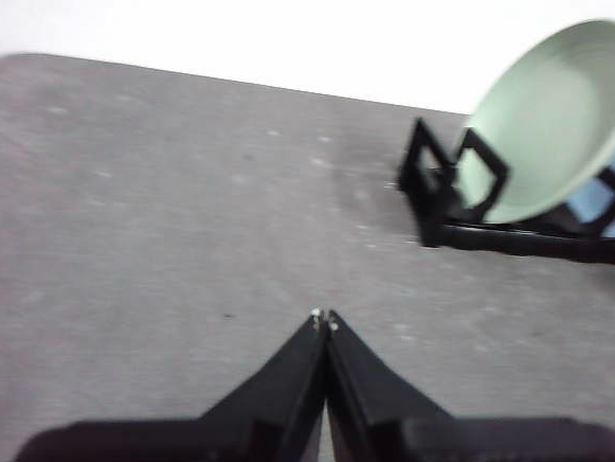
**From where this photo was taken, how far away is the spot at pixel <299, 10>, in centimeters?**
The camera is 70.4 centimeters from the spot at pixel <299, 10>.

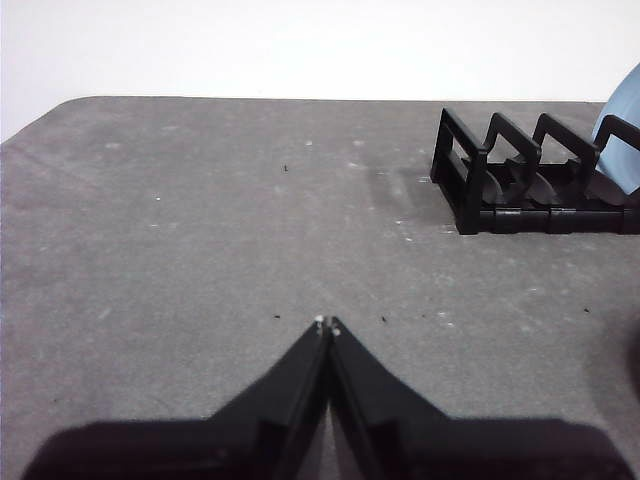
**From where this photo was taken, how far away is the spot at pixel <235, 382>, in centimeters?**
The camera is 26.4 centimeters from the spot at pixel <235, 382>.

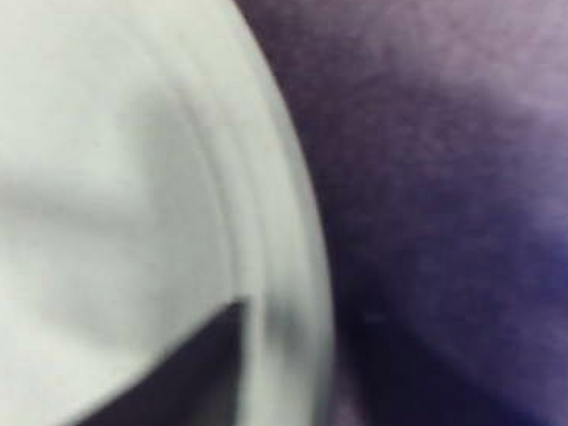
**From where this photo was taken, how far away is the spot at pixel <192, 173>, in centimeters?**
The camera is 13.9 centimeters from the spot at pixel <192, 173>.

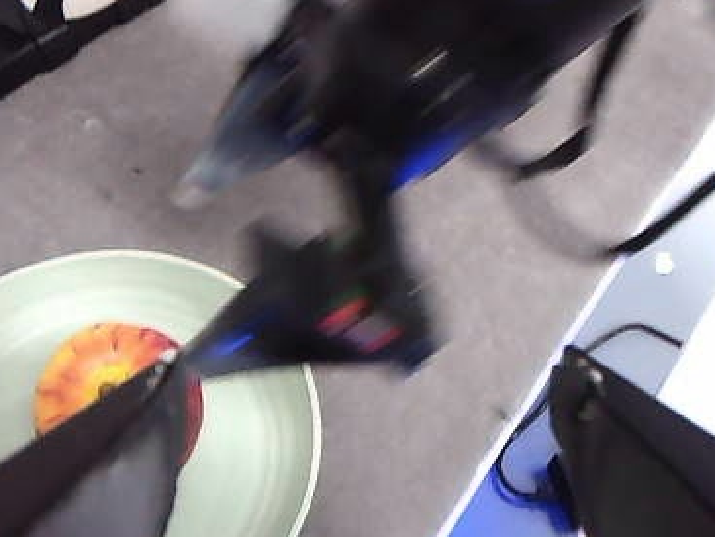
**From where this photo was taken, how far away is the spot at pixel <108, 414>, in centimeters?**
The camera is 10.9 centimeters from the spot at pixel <108, 414>.

